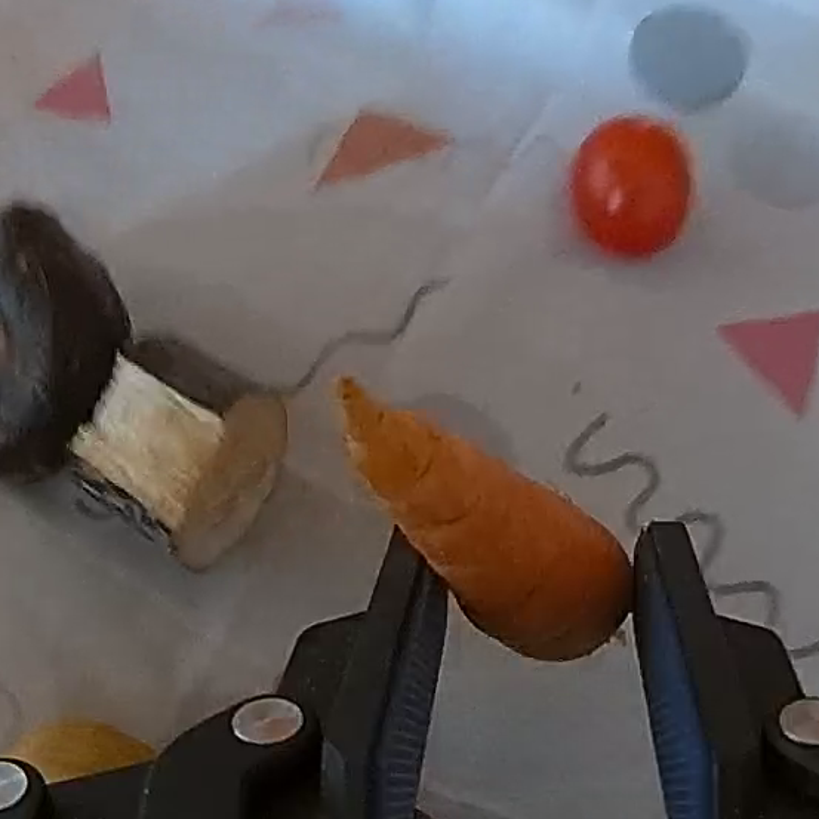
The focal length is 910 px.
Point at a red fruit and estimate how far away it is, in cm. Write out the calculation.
Position in the image: (634, 184)
Endpoints: (631, 116), (631, 256)
Apparent size = 256 − 116 = 140 px
Physical size ≈ 3.0 cm
Distance = focal length × physical size / apparent size = 910 × 3.0 / 140 = 19.5 cm
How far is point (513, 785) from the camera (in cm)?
13.4
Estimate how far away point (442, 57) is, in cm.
23.0
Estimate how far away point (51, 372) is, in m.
0.137
